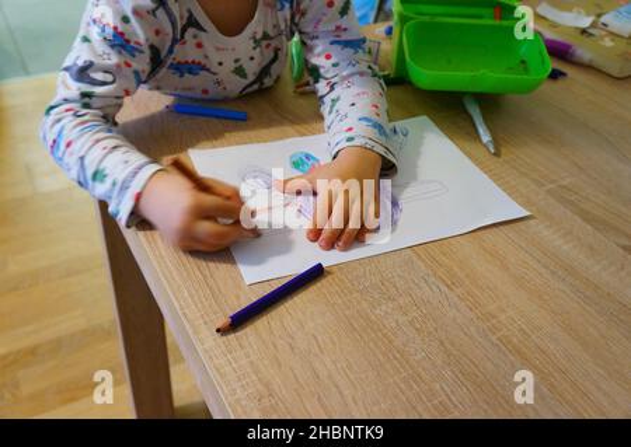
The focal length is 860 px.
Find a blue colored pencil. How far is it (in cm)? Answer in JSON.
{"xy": [271, 299], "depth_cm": 67.6}
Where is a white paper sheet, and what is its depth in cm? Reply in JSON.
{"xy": [417, 187], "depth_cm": 81.5}
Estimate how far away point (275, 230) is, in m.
0.75
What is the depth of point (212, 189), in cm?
73.0
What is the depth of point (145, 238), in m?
0.72
